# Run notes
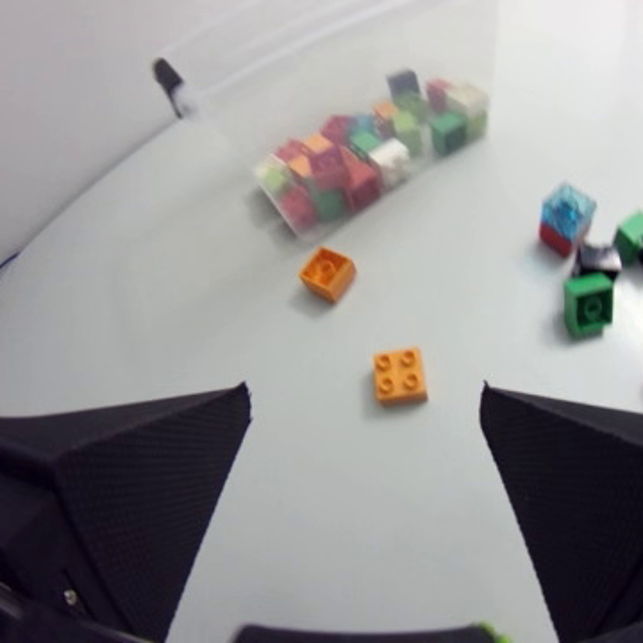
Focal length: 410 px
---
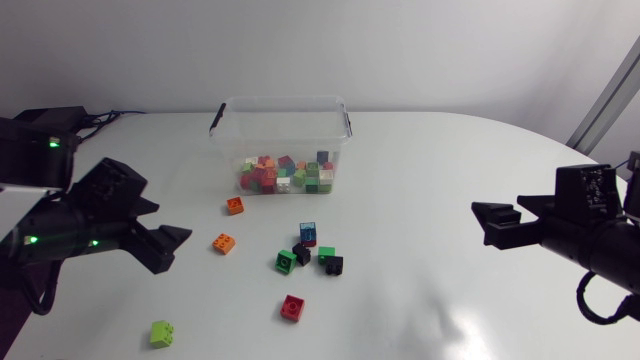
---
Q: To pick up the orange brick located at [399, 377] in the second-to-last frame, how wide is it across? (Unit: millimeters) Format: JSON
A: {"result_mm": 32}
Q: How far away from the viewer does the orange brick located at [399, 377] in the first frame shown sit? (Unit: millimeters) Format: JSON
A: {"result_mm": 255}
